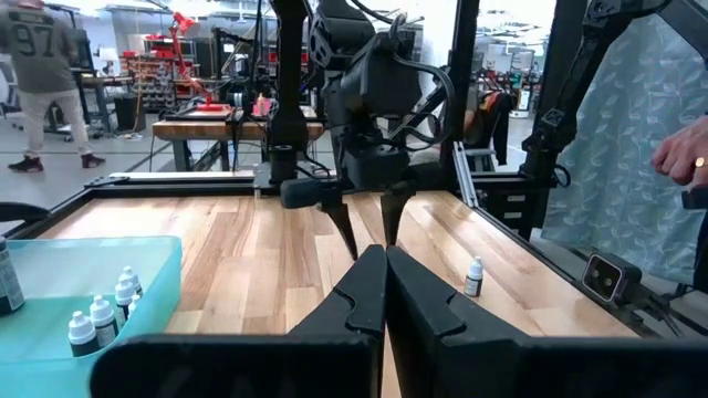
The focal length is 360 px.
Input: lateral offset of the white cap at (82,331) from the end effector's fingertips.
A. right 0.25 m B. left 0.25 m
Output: B
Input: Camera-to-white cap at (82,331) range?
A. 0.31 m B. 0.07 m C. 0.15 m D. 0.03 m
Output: A
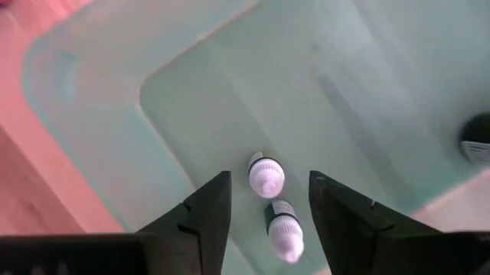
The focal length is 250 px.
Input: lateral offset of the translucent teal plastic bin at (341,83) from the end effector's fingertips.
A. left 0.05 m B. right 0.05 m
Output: B
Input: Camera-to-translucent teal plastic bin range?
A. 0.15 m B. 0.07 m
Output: A
